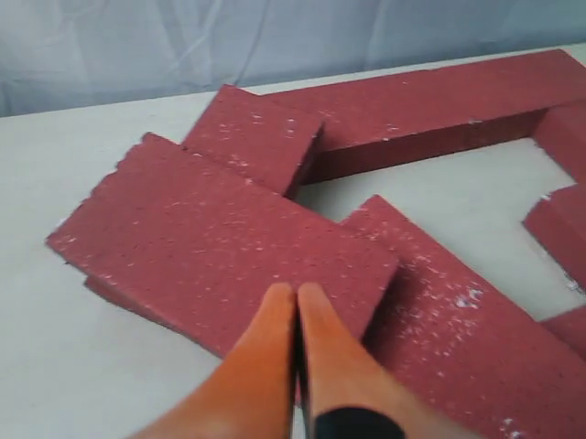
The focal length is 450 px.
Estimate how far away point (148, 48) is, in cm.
60.0
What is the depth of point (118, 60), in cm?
60.0
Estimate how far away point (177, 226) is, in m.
0.344
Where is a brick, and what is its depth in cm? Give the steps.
Location: (174, 232)
Endpoints: (181, 332), (257, 186)
Span in pixels = sqrt((257 - 181)^2 + (332 - 186)^2) = 165 px
Physical span ≈ 12.3 cm
Depth = focal length * physical span / span in pixels = 450 * 12.3 / 165 = 33.5 cm
